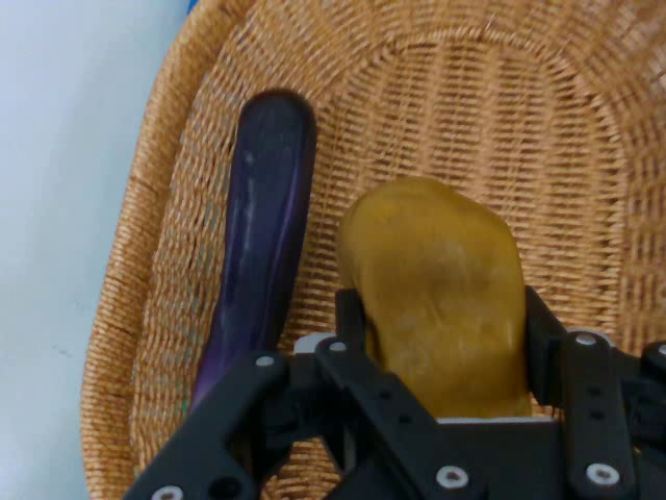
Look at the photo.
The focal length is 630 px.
Tell me if the surface at (198, 478) is farther away than the surface at (141, 311).
No.
Find the distance between the surface at (552, 281) and the camera.
About 279 millimetres from the camera.
For this image, is the surface at (631, 218) less than 100 millimetres away from the camera?
No.
Depth of the surface at (587, 75) from the viewer?
Looks like 292 millimetres.
